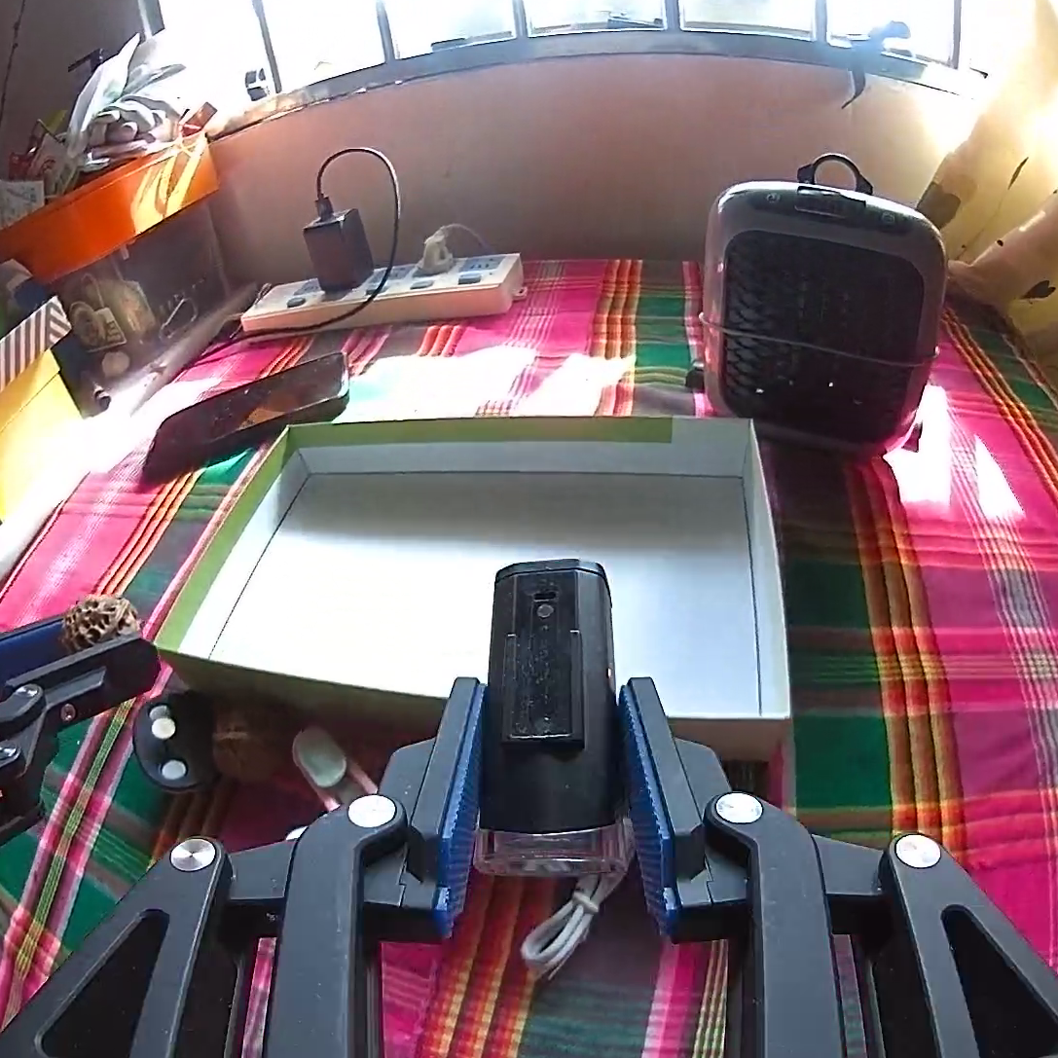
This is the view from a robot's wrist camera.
Q1. How far away does the flashlight at pixel (553, 817) sit from the point where this was shot in inches? Digits only.
A1. 3.8

Q2. How far is the cardboard box at pixel (343, 588) from where the picture was taken in inches? Digits only.
A2. 10.2

Q3. To pick up the flashlight at pixel (553, 817), how wide is it across in inches? Digits only.
A3. 1.0

